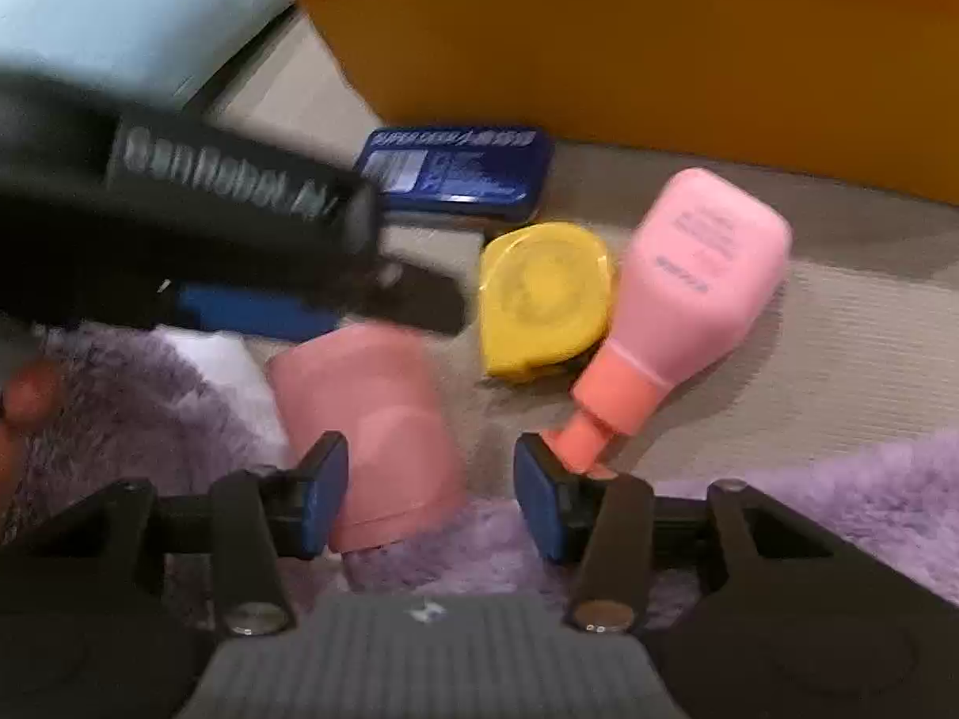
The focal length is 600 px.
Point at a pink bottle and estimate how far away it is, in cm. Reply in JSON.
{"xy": [702, 270], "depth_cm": 16.7}
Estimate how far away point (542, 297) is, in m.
0.210
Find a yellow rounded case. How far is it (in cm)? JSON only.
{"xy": [543, 294], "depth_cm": 21.0}
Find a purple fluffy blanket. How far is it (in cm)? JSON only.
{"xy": [876, 523], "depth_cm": 13.2}
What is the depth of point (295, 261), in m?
0.094
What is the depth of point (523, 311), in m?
0.211
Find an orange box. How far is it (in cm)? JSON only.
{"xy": [679, 9], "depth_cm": 16.3}
